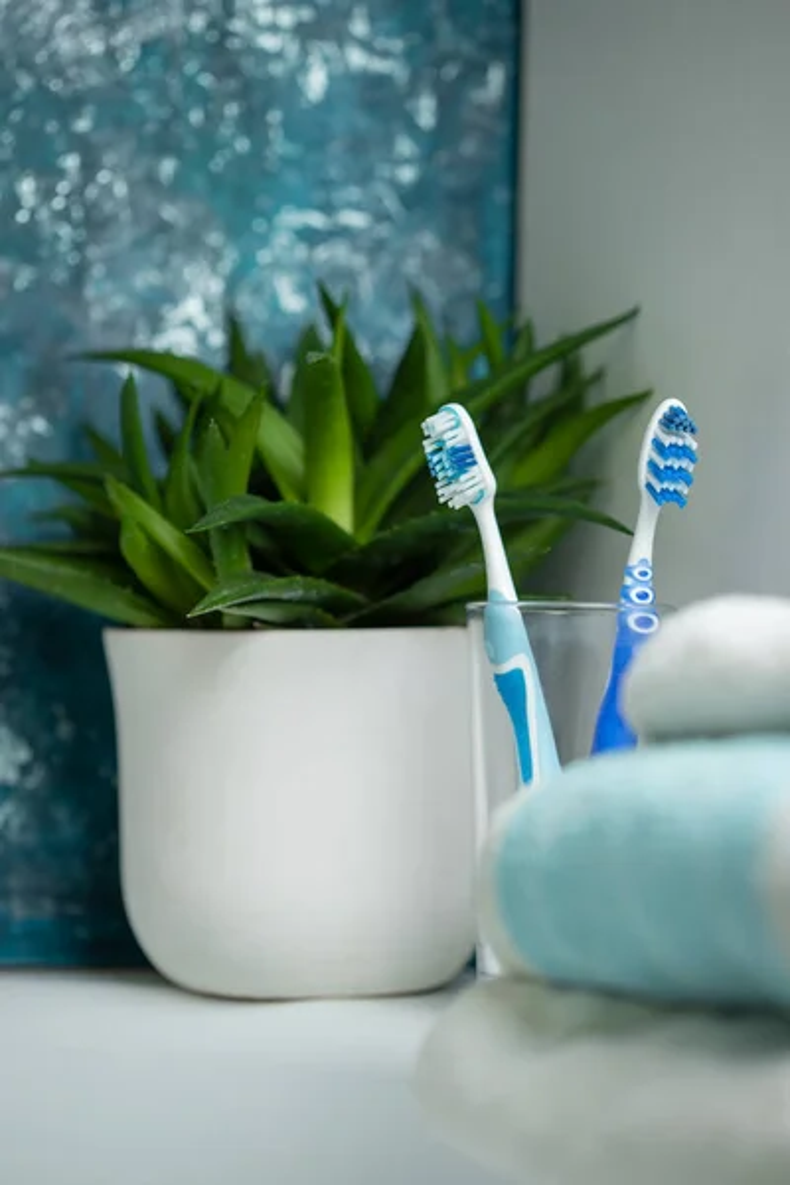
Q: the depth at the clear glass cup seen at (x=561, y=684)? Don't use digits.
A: Eighty centimetres
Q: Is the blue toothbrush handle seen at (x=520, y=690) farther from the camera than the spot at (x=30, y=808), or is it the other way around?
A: The spot at (x=30, y=808)
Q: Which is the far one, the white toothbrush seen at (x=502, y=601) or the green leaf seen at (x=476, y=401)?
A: The green leaf
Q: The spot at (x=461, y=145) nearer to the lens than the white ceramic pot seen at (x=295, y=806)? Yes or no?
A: No
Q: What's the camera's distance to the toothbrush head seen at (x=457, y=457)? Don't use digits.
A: Eighty-two centimetres
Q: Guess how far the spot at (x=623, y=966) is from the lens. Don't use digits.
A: Fifty-six centimetres
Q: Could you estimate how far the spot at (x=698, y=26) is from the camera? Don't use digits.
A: Ninety-five centimetres
